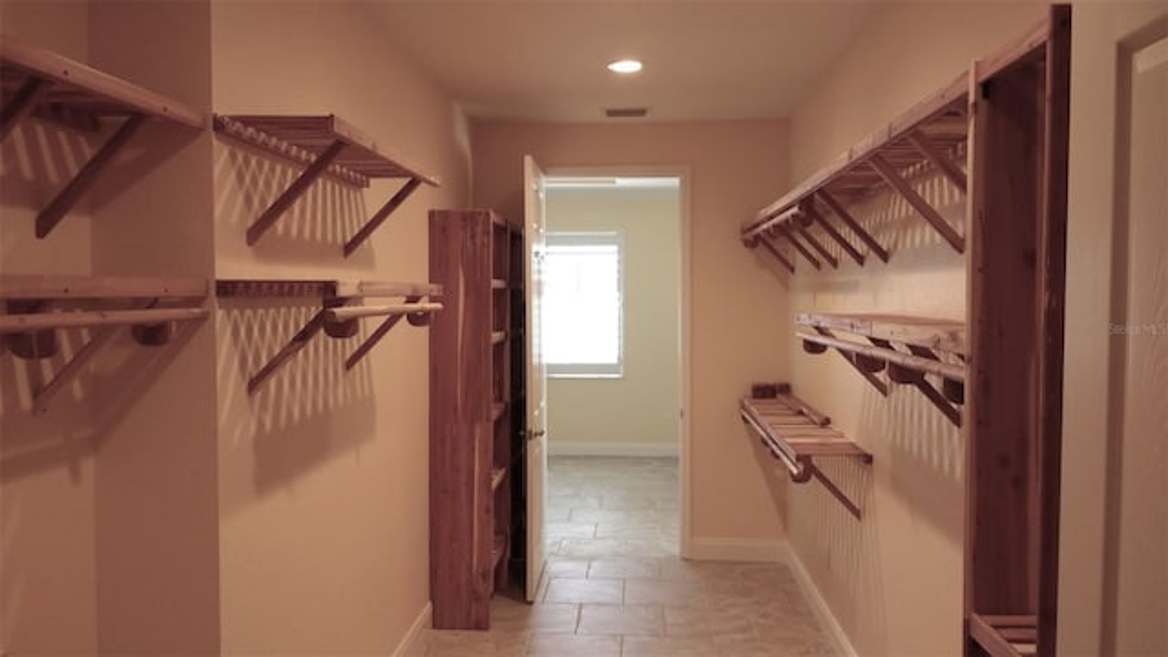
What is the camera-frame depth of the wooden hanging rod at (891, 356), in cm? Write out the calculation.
Edges: (795, 332), (967, 376)
Real size across the line of sight ≈ 37.9 cm
Size in the image = √((967 − 795)² + (376 − 332)²) = 178 px
Focal length ≈ 790 px
Depth = focal length × real size ÷ size in the image = 790 × 37.9 ÷ 178 = 168.2 cm
